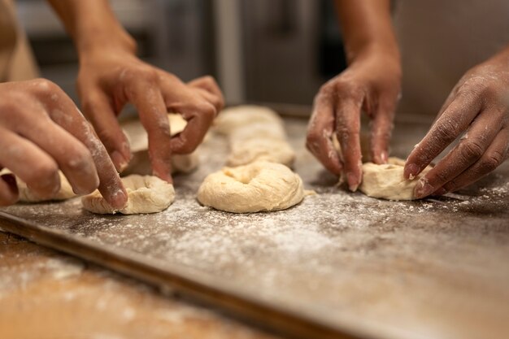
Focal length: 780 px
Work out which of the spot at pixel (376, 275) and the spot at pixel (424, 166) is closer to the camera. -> the spot at pixel (376, 275)
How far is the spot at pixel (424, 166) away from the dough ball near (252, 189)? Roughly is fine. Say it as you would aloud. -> fifteen centimetres
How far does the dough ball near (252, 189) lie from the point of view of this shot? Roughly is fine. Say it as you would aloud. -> sixty-six centimetres
